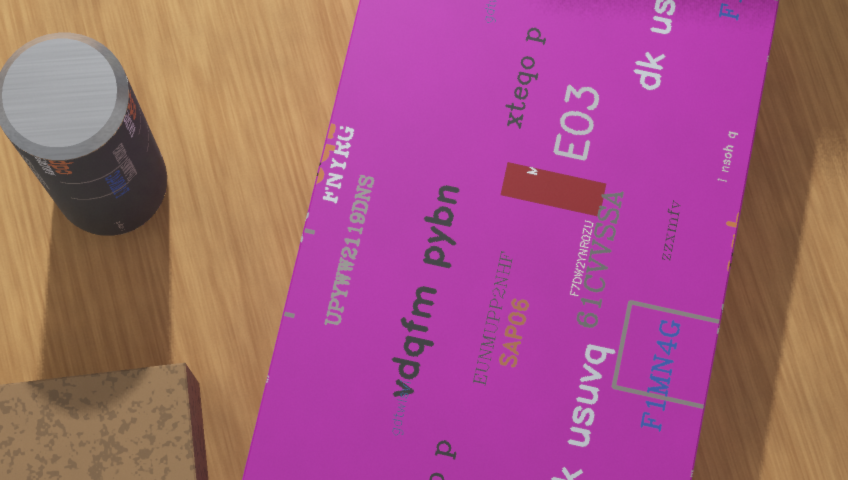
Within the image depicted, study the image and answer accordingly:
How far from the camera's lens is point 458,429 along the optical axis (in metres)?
0.727

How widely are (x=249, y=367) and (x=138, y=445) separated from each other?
0.083m

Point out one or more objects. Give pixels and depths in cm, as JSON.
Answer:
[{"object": "can", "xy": [82, 132], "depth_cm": 67.2}]

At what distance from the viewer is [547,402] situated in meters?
0.730

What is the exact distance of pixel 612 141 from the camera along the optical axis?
75.8cm

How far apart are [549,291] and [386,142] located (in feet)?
0.318

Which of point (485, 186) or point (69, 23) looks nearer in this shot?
point (485, 186)

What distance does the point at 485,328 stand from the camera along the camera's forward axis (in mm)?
737

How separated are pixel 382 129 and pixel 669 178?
12.8 centimetres

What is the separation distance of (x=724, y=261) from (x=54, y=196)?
0.957ft

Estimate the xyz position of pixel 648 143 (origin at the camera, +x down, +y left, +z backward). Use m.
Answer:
(-0.043, -0.099, -0.758)

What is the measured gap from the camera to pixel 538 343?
0.736m

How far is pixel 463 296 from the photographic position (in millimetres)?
740

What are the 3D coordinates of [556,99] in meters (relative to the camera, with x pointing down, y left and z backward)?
(-0.062, -0.059, -0.762)

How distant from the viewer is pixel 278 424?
0.725 meters

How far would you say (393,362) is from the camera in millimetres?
733

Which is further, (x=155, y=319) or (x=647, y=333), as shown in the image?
(x=155, y=319)
